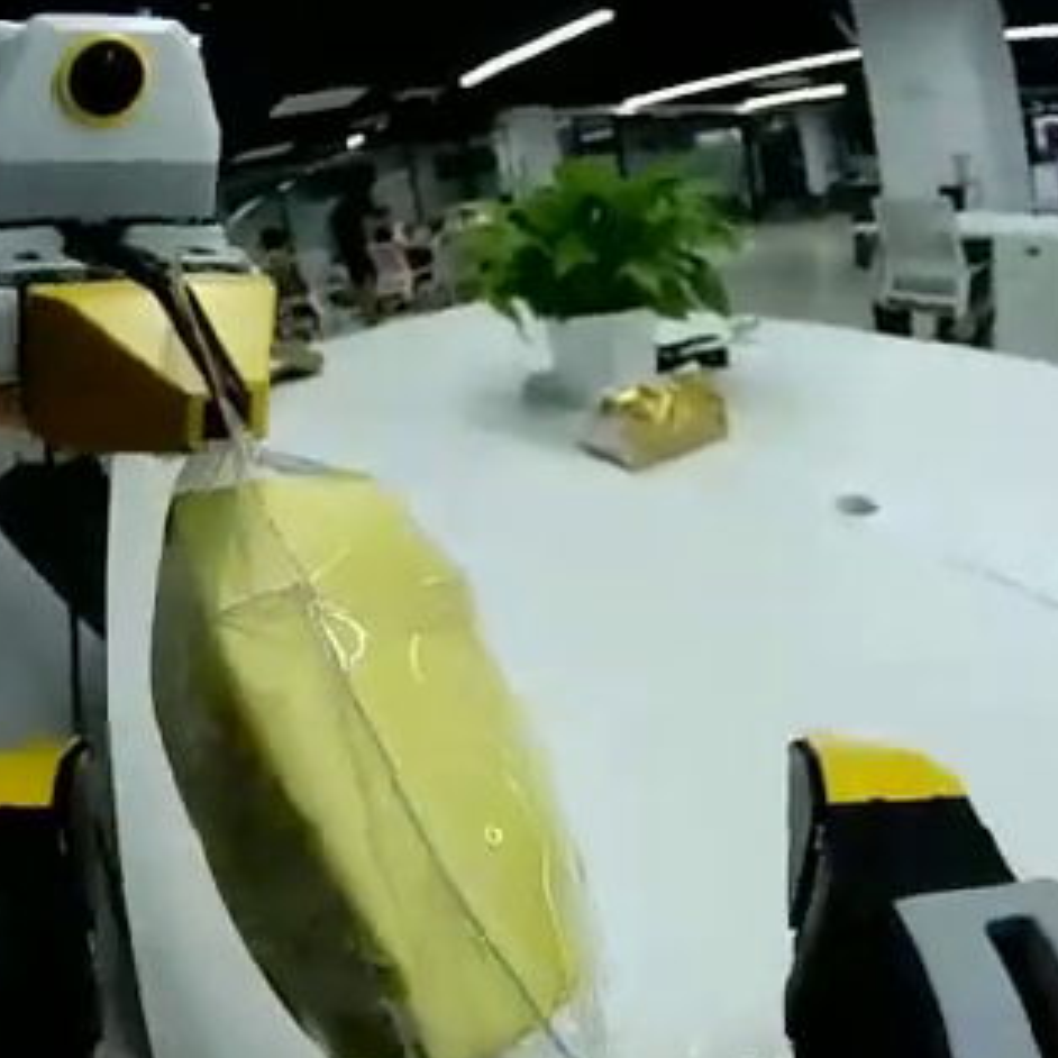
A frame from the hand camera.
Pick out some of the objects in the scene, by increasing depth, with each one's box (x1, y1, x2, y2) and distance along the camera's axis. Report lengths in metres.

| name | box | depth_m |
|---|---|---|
| gold foil snack package | [580, 374, 731, 472] | 0.710 |
| green potted plant | [468, 158, 741, 404] | 0.823 |
| white office chair | [876, 195, 981, 337] | 2.630 |
| white office chair | [371, 239, 418, 310] | 5.416 |

